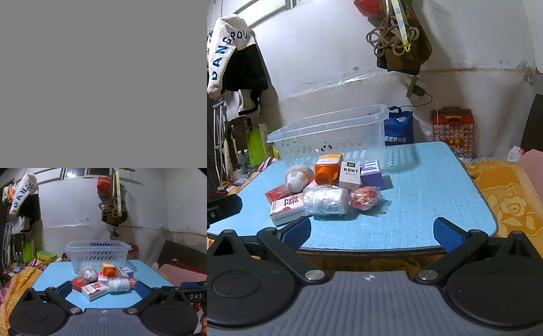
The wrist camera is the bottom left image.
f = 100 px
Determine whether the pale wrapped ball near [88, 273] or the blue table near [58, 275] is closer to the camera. the pale wrapped ball
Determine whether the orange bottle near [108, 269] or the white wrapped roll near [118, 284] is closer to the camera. the white wrapped roll
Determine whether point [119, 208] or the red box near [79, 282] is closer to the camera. the red box near [79, 282]
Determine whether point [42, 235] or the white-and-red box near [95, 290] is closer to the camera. the white-and-red box near [95, 290]
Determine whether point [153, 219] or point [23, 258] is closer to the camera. point [23, 258]
